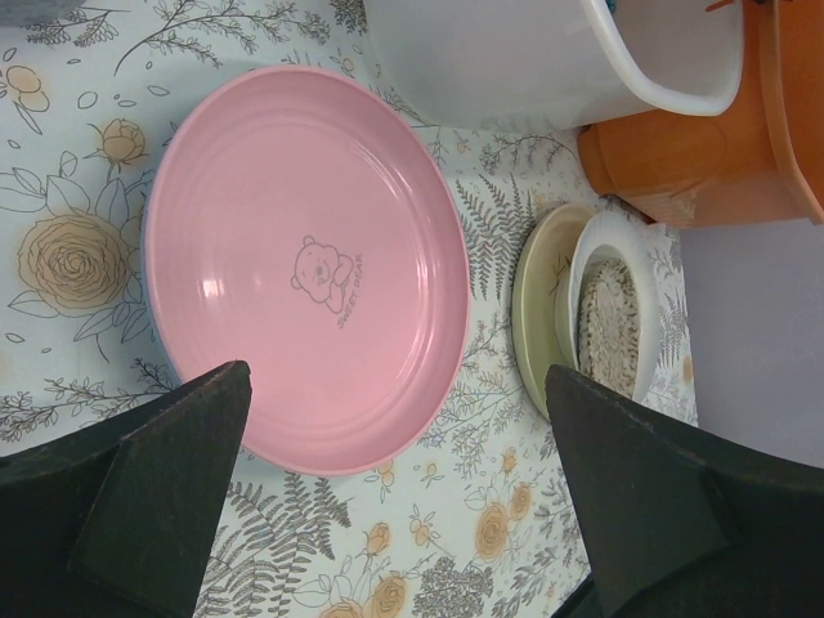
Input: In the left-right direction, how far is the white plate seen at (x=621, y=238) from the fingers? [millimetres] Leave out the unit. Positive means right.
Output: +203
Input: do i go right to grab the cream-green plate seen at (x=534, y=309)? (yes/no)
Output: Yes.
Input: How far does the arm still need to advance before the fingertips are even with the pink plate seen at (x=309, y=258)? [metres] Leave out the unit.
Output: 0.107
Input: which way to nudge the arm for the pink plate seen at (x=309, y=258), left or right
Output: left
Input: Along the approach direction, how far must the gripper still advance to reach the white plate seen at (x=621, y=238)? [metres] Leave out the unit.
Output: 0.272
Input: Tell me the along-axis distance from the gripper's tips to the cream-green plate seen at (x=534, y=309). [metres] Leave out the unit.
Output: 0.189
